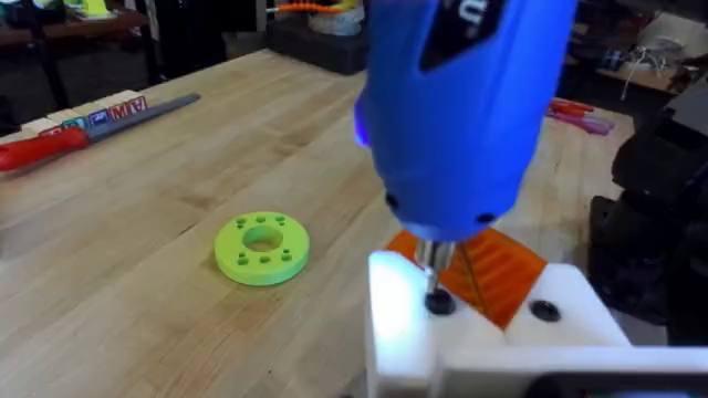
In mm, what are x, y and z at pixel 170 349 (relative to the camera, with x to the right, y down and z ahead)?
(-136, 111, 304)

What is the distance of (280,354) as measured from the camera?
31.1cm

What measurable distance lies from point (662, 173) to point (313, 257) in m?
0.33

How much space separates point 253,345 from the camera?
1.032 ft

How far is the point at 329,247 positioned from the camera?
413 mm

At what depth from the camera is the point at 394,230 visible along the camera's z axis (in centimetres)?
44.6

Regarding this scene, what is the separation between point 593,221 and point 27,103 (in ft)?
9.42

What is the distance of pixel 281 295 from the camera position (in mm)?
357

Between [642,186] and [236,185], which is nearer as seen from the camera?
[642,186]

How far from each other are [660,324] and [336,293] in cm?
30.5

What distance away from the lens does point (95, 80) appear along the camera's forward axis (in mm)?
2595

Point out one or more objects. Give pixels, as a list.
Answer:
- green ring [262,249]

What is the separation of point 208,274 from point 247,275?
0.137 ft

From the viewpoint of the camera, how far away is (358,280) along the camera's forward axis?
1.249ft

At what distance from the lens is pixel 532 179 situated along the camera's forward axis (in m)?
0.57

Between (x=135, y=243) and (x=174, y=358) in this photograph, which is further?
(x=135, y=243)

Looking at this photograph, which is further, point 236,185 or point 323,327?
point 236,185

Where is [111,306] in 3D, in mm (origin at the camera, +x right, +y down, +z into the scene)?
(-196, 85, 329)
